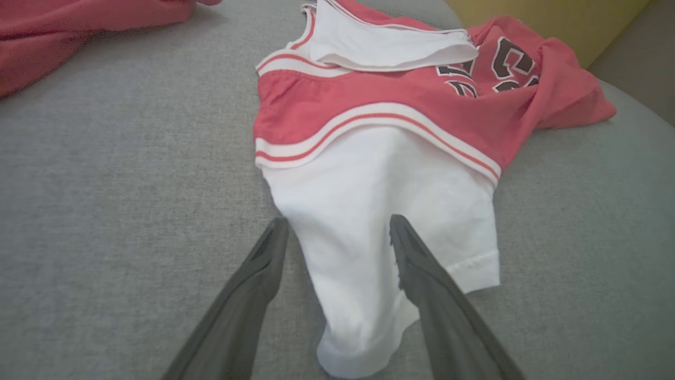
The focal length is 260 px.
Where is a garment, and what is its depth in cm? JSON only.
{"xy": [383, 144], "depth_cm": 11.7}
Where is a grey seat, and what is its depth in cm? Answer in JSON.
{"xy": [137, 207], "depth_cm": 11.1}
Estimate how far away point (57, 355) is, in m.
0.082
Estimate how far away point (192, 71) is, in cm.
16.3
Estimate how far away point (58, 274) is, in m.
0.092
